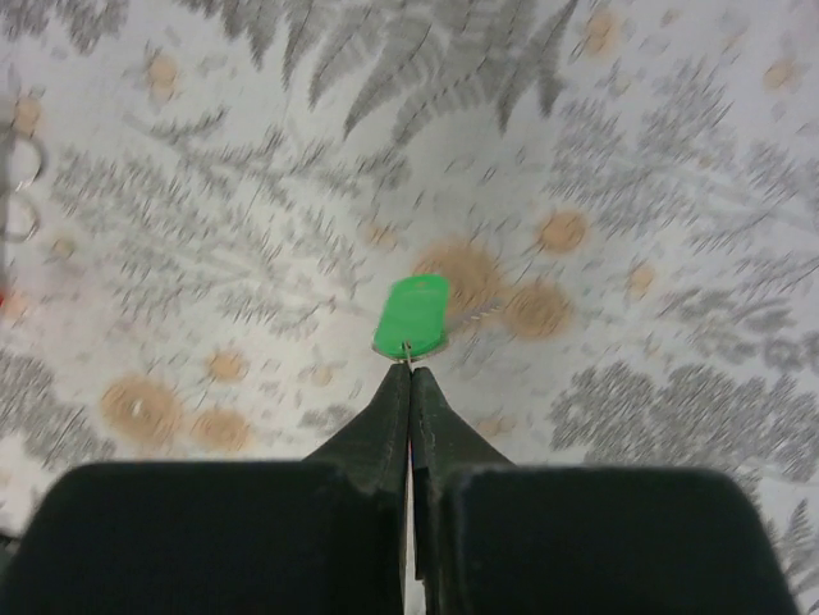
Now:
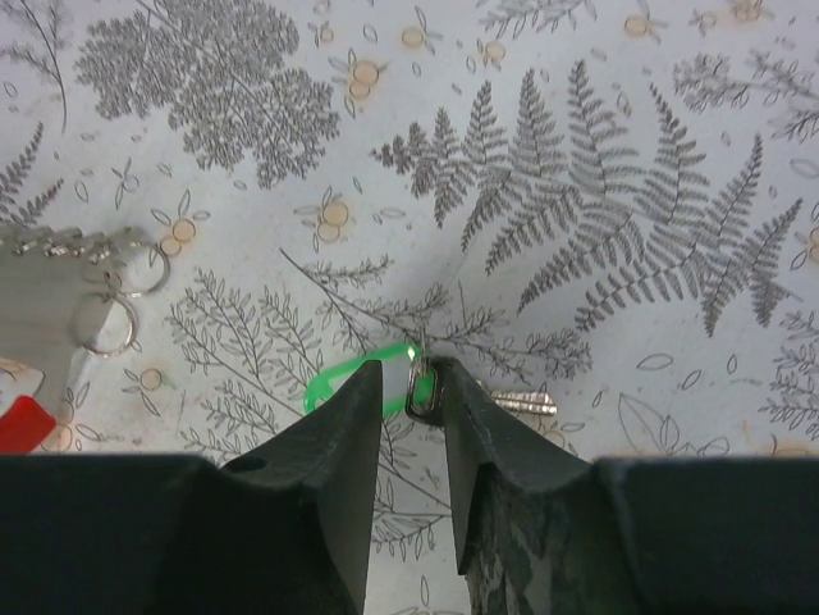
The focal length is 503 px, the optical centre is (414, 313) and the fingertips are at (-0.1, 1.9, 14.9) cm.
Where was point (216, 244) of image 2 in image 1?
[64, 117]
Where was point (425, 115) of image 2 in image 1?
out of view
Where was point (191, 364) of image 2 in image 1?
[90, 231]
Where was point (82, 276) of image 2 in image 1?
out of view
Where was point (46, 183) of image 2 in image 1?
out of view
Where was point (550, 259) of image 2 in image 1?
[362, 87]
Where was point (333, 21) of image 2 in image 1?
out of view
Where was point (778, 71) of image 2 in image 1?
out of view
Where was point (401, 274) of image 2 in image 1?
[238, 122]
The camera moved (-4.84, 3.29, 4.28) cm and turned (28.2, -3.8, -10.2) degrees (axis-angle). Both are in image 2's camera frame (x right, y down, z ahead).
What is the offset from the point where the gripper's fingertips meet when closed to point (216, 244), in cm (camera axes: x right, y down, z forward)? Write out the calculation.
Match in image 1: (64, 117)
Lens distortion: small
With the camera's turn undone = (64, 117) rotated by (-28.2, 3.8, 10.2) degrees = (152, 327)
Parallax in y = 327 − 244 = 83 px
Pixels from centre = 327 − 313 = 14 px
Depth = (focal length × move down − pixels from centre × move ahead) ÷ parallax = (503 × 3.29 − 14 × 4.28) ÷ 83 = (1654.87 − 59.92) ÷ 83 = 1594.95 ÷ 83 = 19.2 cm
Right of the camera = (x − centre x) × depth ÷ focal length = (216 − 414) × 19.2 ÷ 503 = -7.6 cm
Down from the camera = (y − centre y) × depth ÷ focal length = (244 − 313) × 19.2 ÷ 503 = -2.6 cm
Offset = (right, down, depth) − fingertips = (-7.6, -2.6, 19.2) − (-0.1, 1.9, 14.9) = (-7.5, -4.5, 4.3) cm
Is that point where the fingertips would close? no
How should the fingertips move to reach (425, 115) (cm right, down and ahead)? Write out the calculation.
Match in image 1: out of view, so can't triangulate
Depth by eye ≈ 19.5 cm
Right of the camera = (x − centre x) × depth ÷ focal length = (425 − 414) × 19.5 ÷ 503 = 0.4 cm
Down from the camera = (y − centre y) × depth ÷ focal length = (115 − 313) × 19.5 ÷ 503 = -7.7 cm
Offset = (right, down, depth) − fingertips = (0.4, -7.7, 19.5) − (-0.1, 1.9, 14.9) = (0.5, -9.6, 4.6) cm
Is that point where the fingertips would close? no
